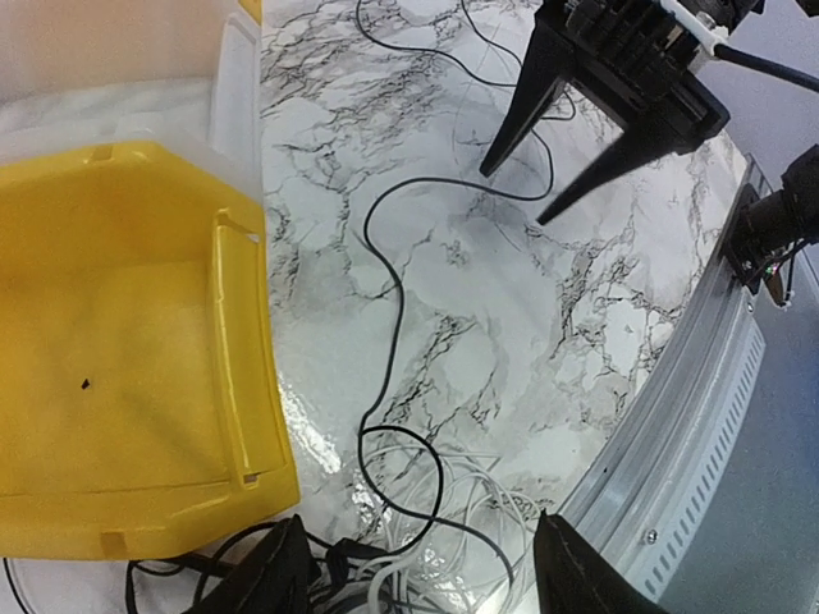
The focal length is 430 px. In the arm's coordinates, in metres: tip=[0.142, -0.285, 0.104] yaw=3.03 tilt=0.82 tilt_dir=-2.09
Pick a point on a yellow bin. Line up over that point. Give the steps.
Yellow bin: at (146, 448)
Spot straight below the gripper: (339, 496)
Offset right in the picture ≈ -0.085 m
Offset up in the picture ≈ 0.017 m
Picture right, in the arm's axes = (cos(yaw), sin(yaw)) = (cos(3.03), sin(3.03)) = (-0.994, 0.111)
Picture up, in the arm's axes = (-sin(yaw), cos(yaw)) = (-0.111, -0.994)
Move = offset right × picture right + offset up × picture up = -0.085 × (-0.994, 0.111) + 0.017 × (-0.111, -0.994) = (0.083, -0.026) m
Target = tip + move = (0.142, -0.285) + (0.083, -0.026) = (0.225, -0.311) m
Length of the move = √(0.083² + (-0.026)²) = 0.087 m
Lined up already (within 0.02 m)? 0.087 ≥ 0.02, so no
